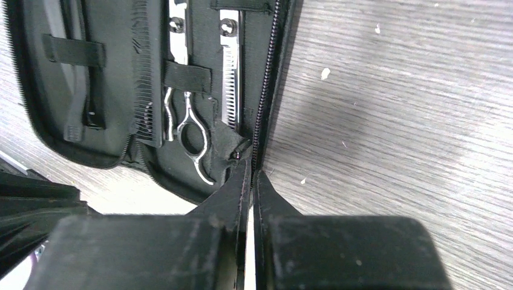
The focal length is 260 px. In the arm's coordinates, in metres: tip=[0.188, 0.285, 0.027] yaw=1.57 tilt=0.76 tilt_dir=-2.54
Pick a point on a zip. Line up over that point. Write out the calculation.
Zip: at (15, 55)
Spot straight below the gripper: (265, 167)
Error right in the image ≈ -0.174 m
Error up in the image ≈ 0.067 m
Image right, in the arm's axes = (cos(yaw), sin(yaw)) = (cos(1.57), sin(1.57)) = (0.001, 1.000)
Image up, in the arm's axes = (-sin(yaw), cos(yaw)) = (-1.000, 0.001)
Move = error right × image right + error up × image up = -0.174 × (0.001, 1.000) + 0.067 × (-1.000, 0.001) = (-0.067, -0.174) m
Target = tip + move = (0.188, 0.285) + (-0.067, -0.174) = (0.121, 0.111) m
Length of the move = √((-0.067)² + (-0.174)²) = 0.186 m
Lined up before moving (within 0.02 m)? 0.186 ≥ 0.02, so no
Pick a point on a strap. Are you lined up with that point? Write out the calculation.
Strap: at (77, 52)
Spot straight below the gripper: (265, 167)
Error right in the image ≈ -0.127 m
Error up in the image ≈ 0.069 m
Image right, in the arm's axes = (cos(yaw), sin(yaw)) = (cos(1.57), sin(1.57)) = (0.001, 1.000)
Image up, in the arm's axes = (-sin(yaw), cos(yaw)) = (-1.000, 0.001)
Move = error right × image right + error up × image up = -0.127 × (0.001, 1.000) + 0.069 × (-1.000, 0.001) = (-0.069, -0.127) m
Target = tip + move = (0.188, 0.285) + (-0.069, -0.127) = (0.119, 0.158) m
Length of the move = √((-0.069)² + (-0.127)²) = 0.145 m
Lined up (within 0.02 m)? 0.145 ≥ 0.02, so no
